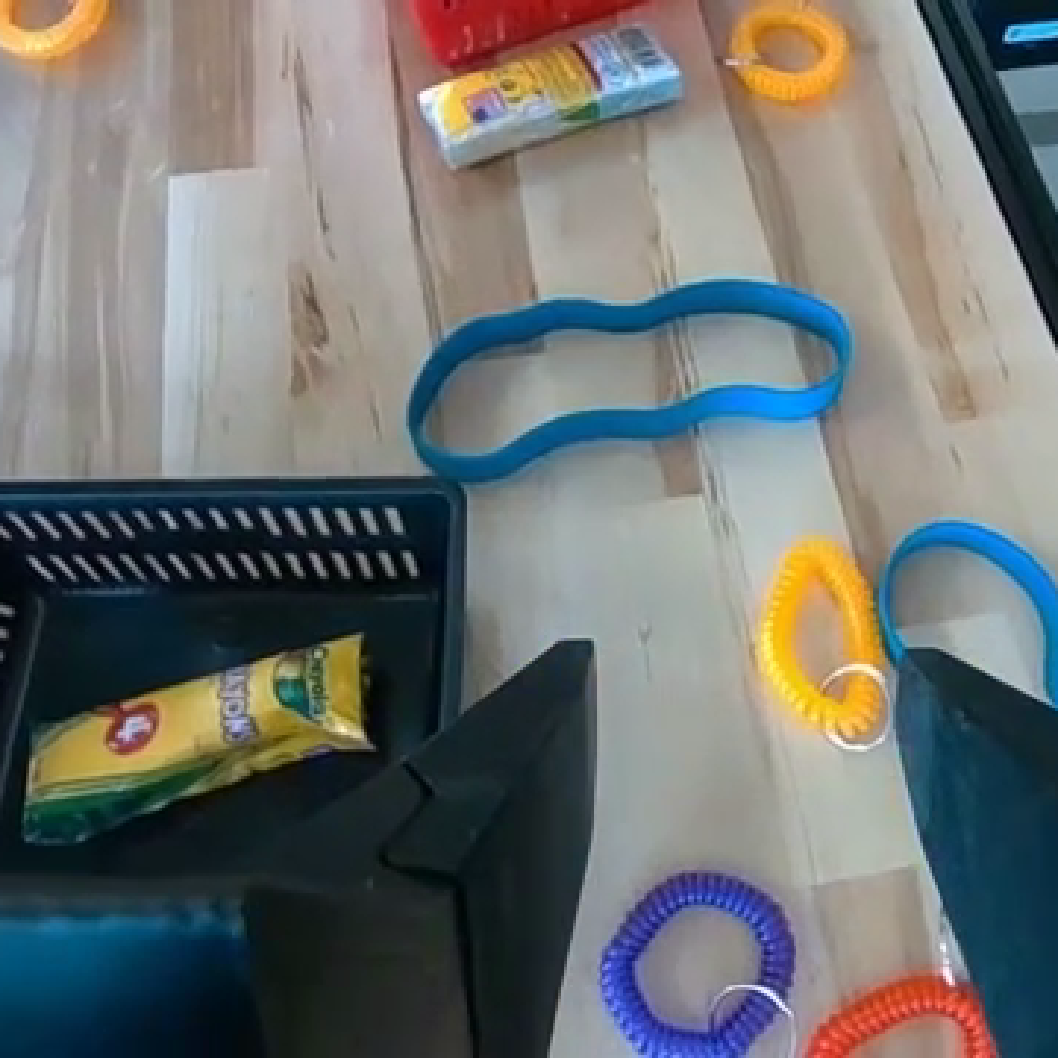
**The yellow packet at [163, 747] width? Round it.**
Roughly 3 centimetres

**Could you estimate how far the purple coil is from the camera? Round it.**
Roughly 27 centimetres

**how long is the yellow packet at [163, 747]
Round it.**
Roughly 9 centimetres

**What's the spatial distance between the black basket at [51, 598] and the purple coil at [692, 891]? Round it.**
Roughly 21 centimetres

